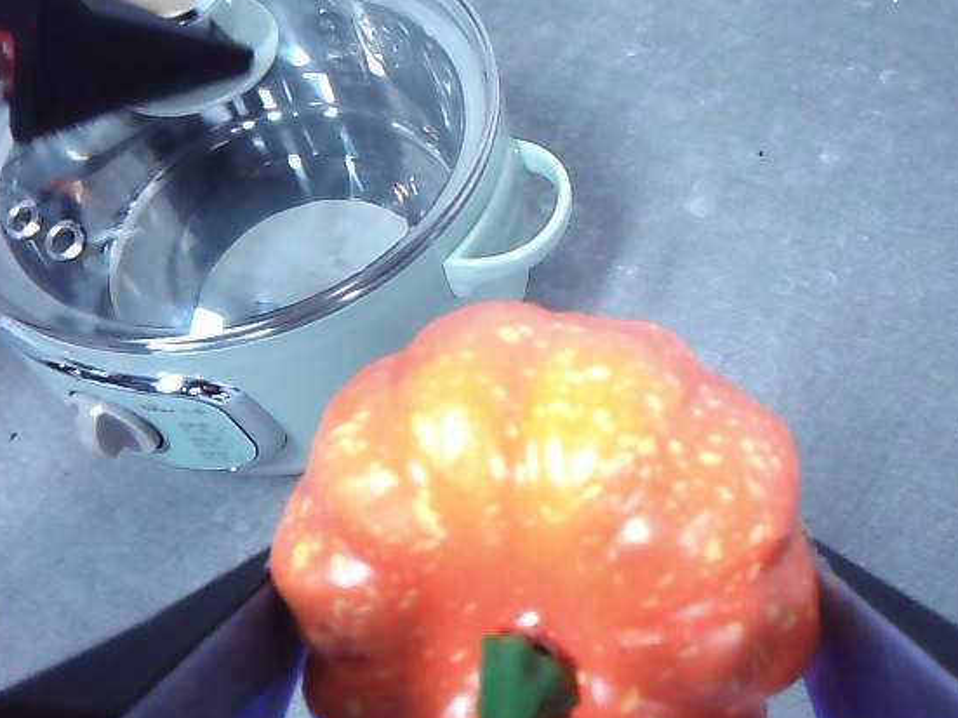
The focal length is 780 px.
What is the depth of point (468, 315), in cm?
10.5
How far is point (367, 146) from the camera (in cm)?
44.2
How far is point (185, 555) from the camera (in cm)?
39.3
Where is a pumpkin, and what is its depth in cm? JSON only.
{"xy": [546, 562], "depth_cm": 8.7}
